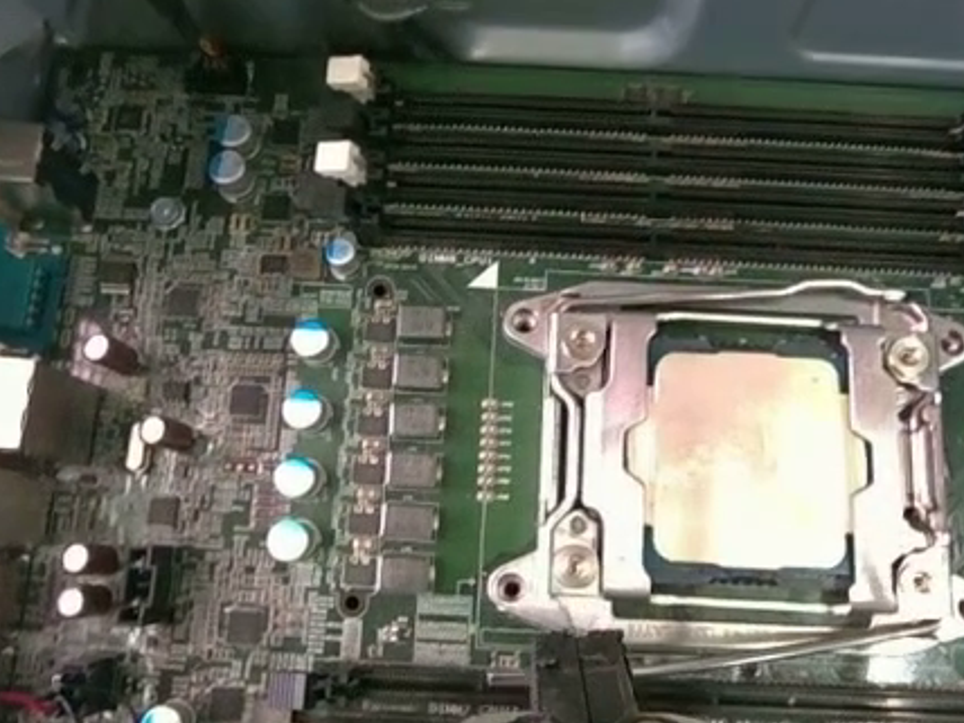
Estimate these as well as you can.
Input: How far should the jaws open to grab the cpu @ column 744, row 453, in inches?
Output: 1.9in
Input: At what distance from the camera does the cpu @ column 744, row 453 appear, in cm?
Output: 18.1cm
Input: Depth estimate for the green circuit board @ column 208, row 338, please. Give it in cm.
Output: 19.4cm
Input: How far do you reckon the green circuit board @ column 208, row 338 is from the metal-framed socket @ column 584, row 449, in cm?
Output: 8.5cm
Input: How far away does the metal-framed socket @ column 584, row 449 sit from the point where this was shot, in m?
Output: 0.184m
